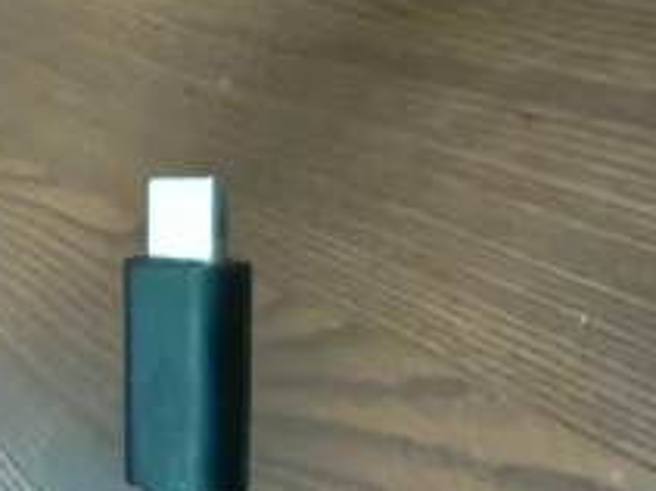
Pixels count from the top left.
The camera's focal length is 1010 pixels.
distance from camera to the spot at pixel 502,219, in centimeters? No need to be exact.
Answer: Approx. 30 cm
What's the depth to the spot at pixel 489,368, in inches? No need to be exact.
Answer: Approx. 11 in
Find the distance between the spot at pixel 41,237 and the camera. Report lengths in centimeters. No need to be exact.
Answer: Approx. 48 cm
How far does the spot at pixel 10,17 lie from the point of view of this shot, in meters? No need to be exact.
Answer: Approx. 0.59 m
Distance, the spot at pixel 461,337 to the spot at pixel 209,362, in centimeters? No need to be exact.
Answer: Approx. 22 cm
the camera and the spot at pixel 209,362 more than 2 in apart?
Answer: Yes
